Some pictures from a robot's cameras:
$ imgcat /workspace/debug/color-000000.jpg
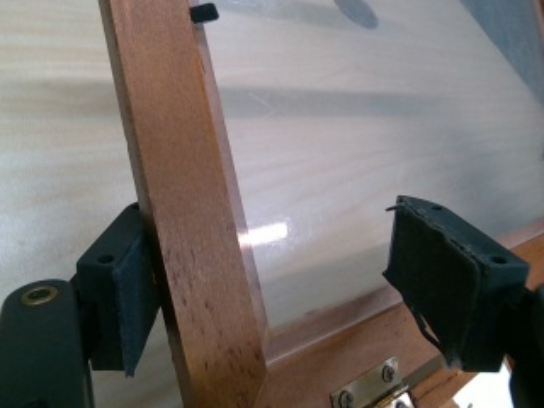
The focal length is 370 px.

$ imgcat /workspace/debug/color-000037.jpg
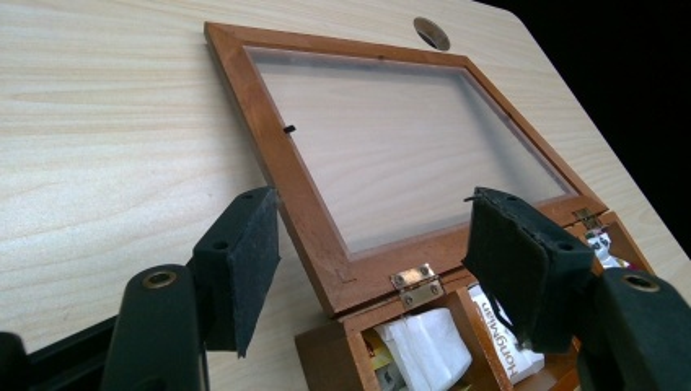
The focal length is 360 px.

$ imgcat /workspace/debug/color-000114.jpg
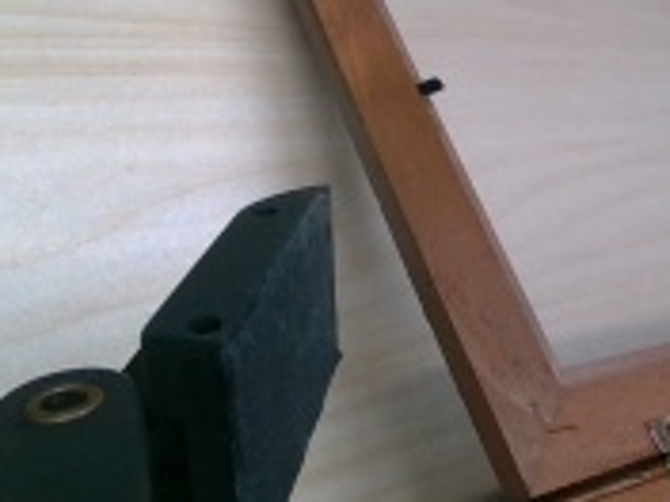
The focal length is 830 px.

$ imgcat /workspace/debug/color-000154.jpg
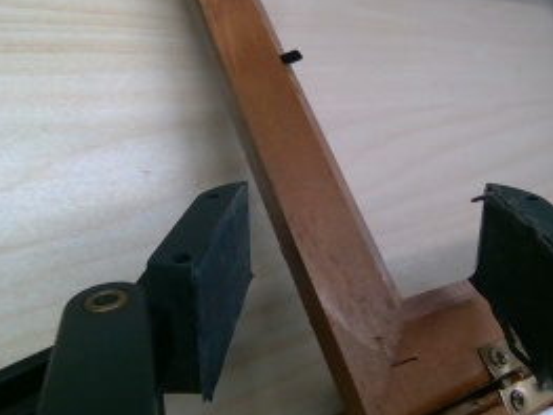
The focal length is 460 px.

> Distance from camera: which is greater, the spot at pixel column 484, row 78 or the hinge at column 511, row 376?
the spot at pixel column 484, row 78
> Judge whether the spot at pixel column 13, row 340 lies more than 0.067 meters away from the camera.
yes
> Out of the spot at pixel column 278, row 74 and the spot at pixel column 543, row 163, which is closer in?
the spot at pixel column 278, row 74
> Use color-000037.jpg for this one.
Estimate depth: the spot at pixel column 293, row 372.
0.163 meters
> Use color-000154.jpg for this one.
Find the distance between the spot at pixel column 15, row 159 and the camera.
0.128 meters
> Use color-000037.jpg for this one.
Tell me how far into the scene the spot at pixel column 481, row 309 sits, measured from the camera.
0.186 meters
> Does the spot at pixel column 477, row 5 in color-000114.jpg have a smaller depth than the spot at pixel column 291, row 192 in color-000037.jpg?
no
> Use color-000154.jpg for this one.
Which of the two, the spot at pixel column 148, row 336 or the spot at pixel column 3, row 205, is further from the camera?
the spot at pixel column 3, row 205
